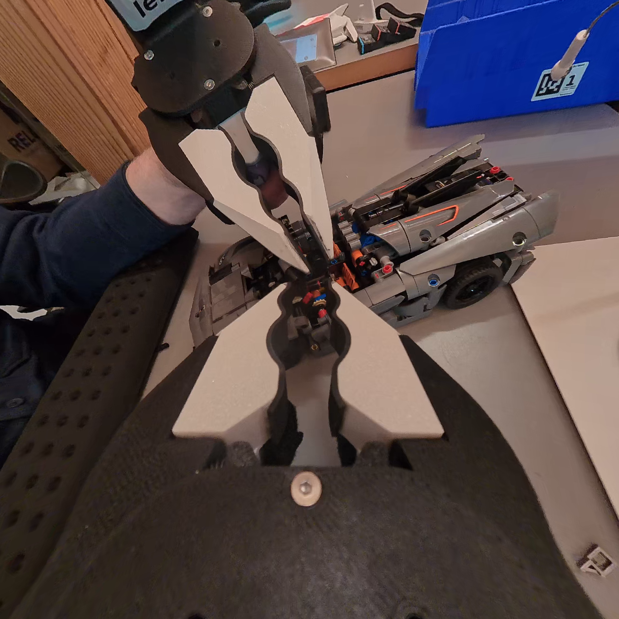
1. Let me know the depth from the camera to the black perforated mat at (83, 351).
Its depth is about 10 inches.
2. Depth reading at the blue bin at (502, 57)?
I'd say 11 inches.
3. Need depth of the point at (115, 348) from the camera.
I'd say 10 inches.
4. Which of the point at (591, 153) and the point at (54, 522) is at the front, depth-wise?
It looks like the point at (54, 522) is nearer.
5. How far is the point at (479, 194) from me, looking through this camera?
About 7 inches.
